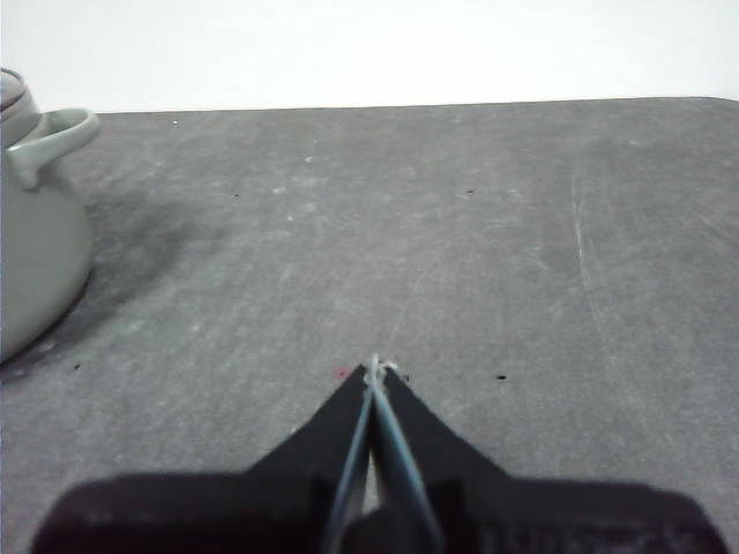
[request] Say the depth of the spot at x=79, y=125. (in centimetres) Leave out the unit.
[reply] 29.9
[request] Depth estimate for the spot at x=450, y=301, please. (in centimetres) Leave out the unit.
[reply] 34.6
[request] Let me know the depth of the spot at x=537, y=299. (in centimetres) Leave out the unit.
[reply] 34.3
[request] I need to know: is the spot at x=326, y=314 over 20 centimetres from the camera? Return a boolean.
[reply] true
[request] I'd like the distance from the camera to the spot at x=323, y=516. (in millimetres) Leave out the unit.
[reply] 67
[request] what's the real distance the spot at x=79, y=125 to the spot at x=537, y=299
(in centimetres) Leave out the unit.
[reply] 29.7
